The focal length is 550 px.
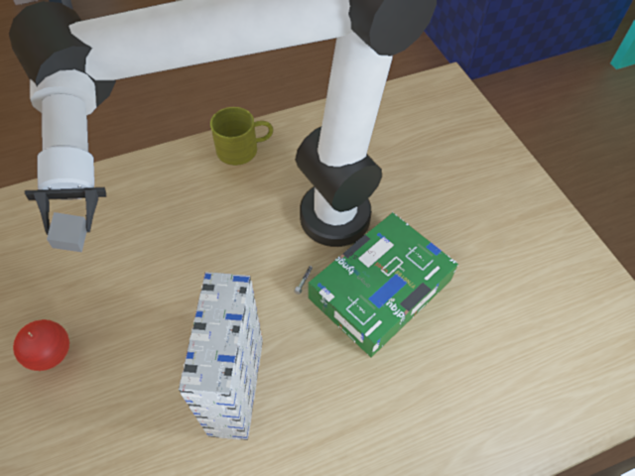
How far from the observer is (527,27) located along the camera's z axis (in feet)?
7.234

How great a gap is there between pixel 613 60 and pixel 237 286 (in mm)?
2319

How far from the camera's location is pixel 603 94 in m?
2.300

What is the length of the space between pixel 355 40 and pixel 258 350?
0.481m

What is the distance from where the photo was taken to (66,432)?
83.0cm

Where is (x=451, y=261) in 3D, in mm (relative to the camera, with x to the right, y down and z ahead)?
(227, 39, 931)

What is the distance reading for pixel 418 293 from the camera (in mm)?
897

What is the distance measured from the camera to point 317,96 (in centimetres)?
227.6

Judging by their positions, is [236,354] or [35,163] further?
[35,163]

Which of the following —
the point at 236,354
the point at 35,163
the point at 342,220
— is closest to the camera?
the point at 236,354

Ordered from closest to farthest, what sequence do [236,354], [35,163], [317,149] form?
[236,354]
[317,149]
[35,163]

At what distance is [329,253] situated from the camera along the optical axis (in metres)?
1.008

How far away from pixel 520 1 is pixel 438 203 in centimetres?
140.1

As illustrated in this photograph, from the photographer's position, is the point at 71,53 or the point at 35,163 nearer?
the point at 71,53

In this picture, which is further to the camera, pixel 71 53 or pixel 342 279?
pixel 342 279

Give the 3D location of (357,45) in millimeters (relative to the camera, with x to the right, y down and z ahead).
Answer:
(51, -246, 703)

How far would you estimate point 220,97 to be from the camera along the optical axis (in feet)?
7.437

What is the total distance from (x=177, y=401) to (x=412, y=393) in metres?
0.368

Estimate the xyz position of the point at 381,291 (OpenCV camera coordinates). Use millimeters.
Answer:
(104, 86, 899)

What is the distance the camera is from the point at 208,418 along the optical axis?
2.428 ft

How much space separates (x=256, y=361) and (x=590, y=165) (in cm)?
173.8

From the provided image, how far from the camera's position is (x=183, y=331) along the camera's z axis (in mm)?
921

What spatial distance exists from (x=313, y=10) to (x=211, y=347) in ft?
1.395
